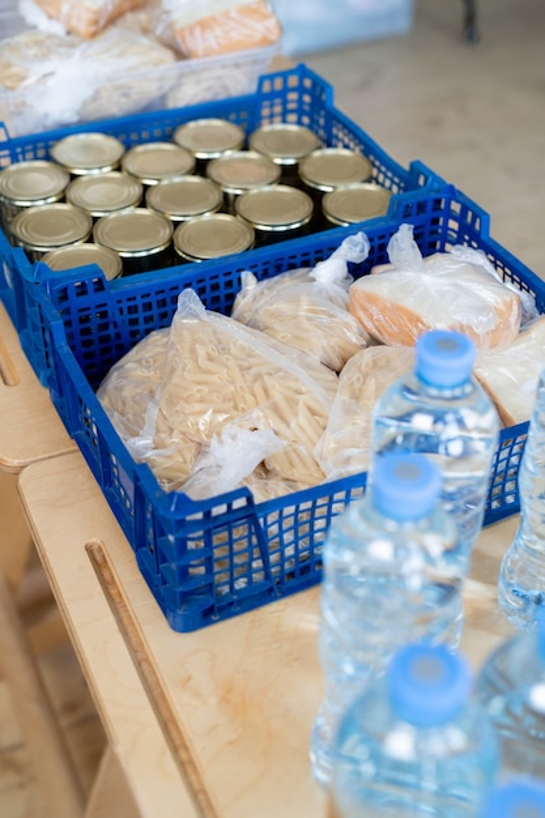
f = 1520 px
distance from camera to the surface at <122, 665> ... 107 cm
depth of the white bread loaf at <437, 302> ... 122 cm
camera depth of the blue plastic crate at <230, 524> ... 105 cm
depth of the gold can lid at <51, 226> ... 139 cm
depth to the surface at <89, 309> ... 126 cm
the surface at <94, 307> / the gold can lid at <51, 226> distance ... 16 cm
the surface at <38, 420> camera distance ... 127 cm
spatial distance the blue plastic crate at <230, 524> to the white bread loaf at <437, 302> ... 28 cm
